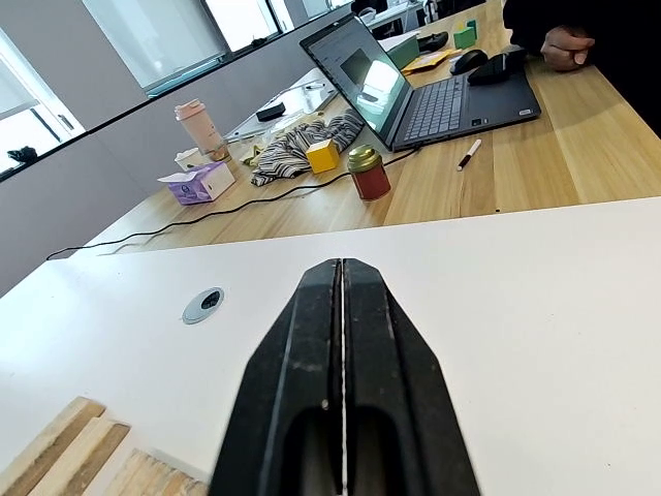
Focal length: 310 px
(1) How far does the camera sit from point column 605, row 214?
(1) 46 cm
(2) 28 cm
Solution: (2)
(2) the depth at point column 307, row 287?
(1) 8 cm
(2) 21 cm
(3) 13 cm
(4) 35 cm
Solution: (1)
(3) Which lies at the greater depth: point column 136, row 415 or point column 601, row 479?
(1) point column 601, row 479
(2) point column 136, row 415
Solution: (2)
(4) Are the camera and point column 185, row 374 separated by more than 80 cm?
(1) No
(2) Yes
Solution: (1)
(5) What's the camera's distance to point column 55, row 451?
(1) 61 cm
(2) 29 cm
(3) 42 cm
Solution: (2)
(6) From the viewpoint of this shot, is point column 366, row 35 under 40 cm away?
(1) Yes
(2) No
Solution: (2)
